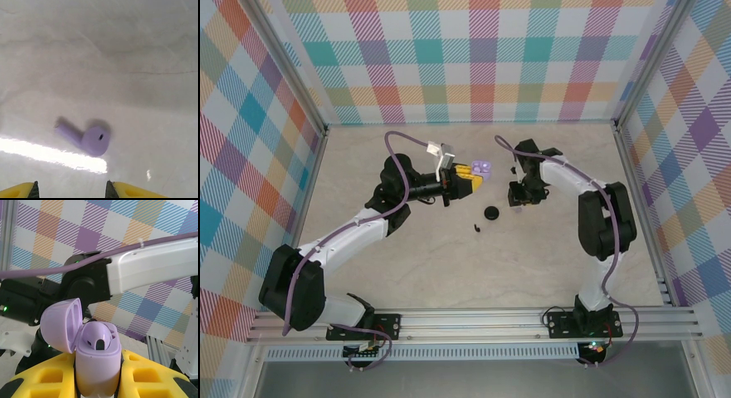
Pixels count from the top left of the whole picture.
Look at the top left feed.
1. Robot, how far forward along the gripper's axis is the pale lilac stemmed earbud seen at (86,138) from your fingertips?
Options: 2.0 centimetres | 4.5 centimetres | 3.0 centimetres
4.5 centimetres
